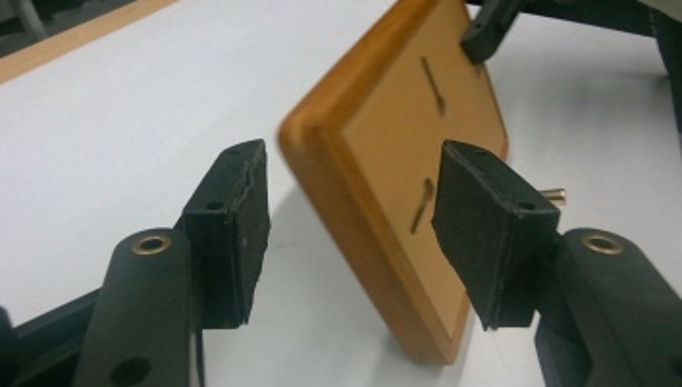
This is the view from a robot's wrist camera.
Give a pixel on a wooden board, and its distance along the optical axis in millimetres. If it isn't there, say null.
(401,183), 153 millimetres
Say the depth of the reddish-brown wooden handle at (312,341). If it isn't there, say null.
null
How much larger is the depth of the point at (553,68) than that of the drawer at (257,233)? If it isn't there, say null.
null
Looking at this photo, what's the depth of the point at (499,133)?
274 millimetres
For the log: distance between the point at (197,307) and the point at (605,43)?
503 millimetres
